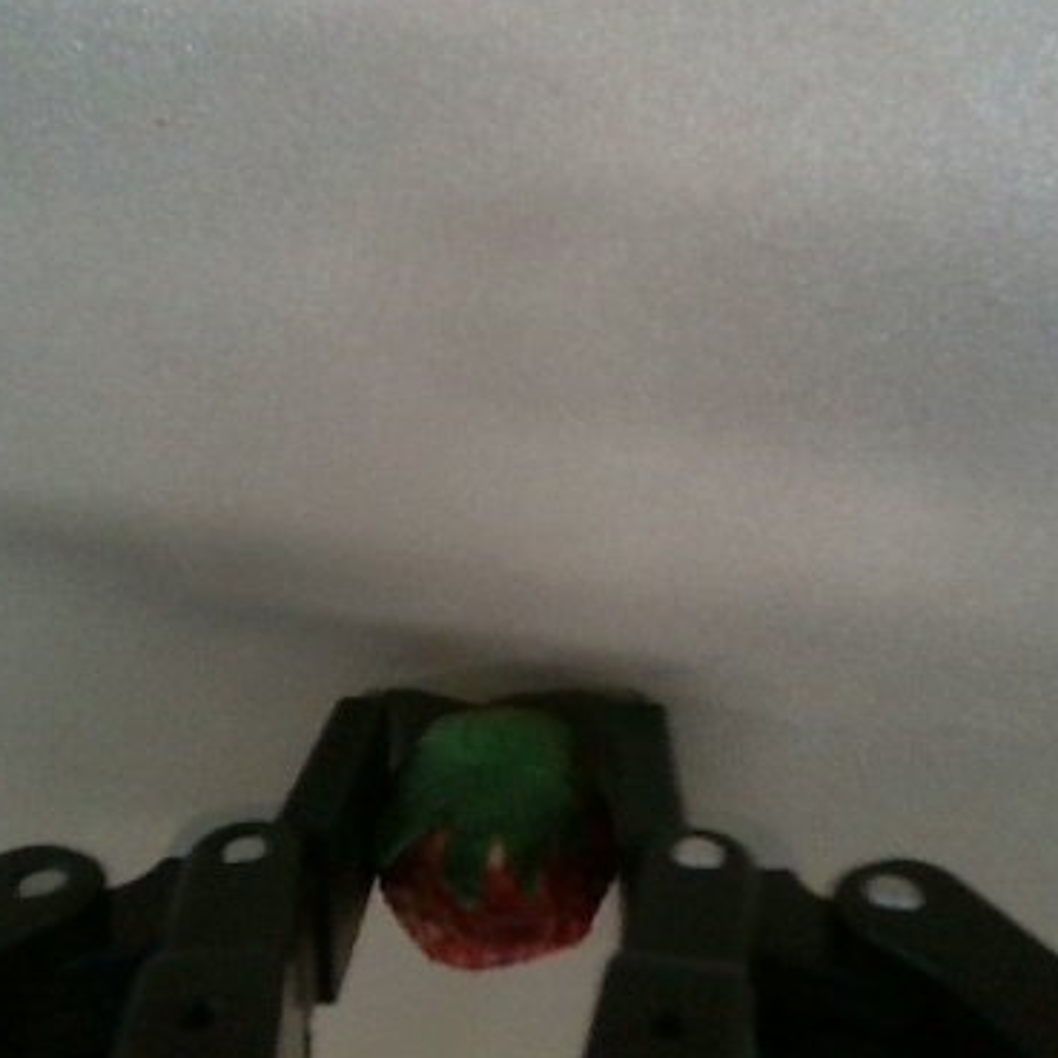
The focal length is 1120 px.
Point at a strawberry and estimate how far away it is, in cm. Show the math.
Position in the image: (497, 847)
Edges: (467, 713), (517, 960)
Size in pixels = sqrt((517 - 467)**2 + (960 - 713)**2) = 252 px
Physical size ~ 3.0 cm
Distance from the camera = focal length * physical size / size in pixels = 1120 * 3.0 / 252 = 13.3 cm
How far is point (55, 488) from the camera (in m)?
0.15
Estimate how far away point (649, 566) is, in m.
0.15
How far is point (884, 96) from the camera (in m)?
0.13
